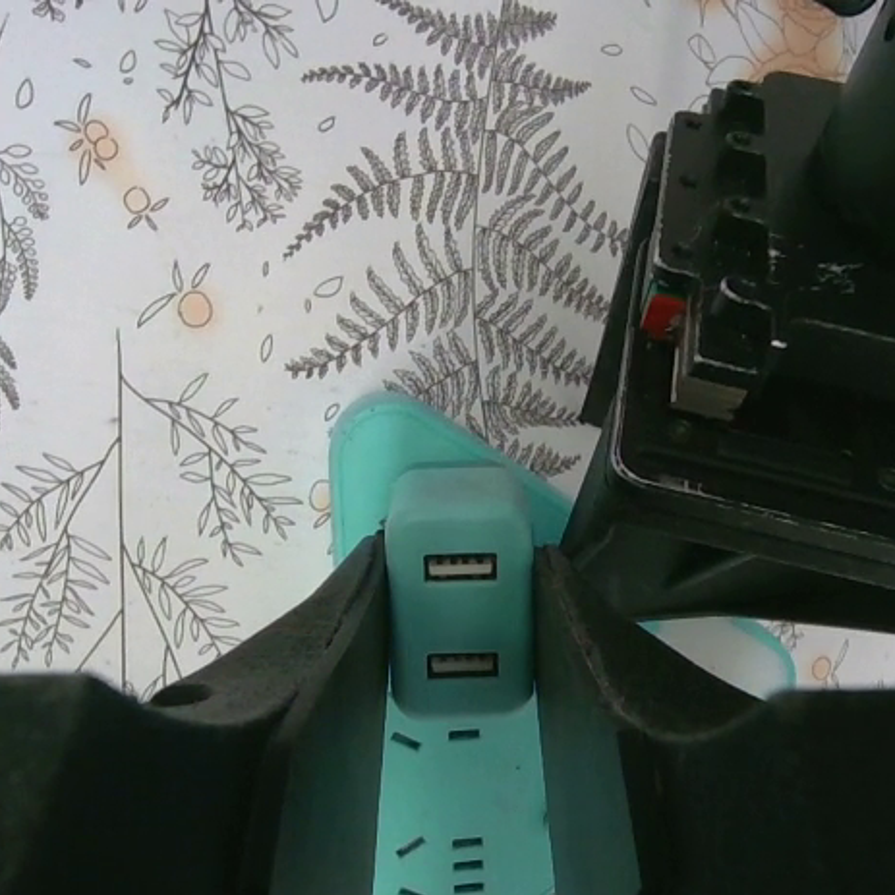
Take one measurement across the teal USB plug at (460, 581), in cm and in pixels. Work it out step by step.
Physical span ≈ 4.4 cm
Endpoints: (456, 468), (465, 714)
Span in pixels = √((465 − 456)² + (714 − 468)²) = 246 px
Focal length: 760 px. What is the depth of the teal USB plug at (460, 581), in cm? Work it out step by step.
Distance from the camera = focal length × physical span / span in pixels = 760 × 4.4 / 246 = 13.6 cm
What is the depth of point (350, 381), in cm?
20.1
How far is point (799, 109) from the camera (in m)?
0.136
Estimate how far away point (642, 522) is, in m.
0.114
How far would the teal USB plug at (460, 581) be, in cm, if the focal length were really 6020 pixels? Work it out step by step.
Distance from the camera = focal length × physical span / span in pixels = 6020 × 4.4 / 246 = 107.7 cm
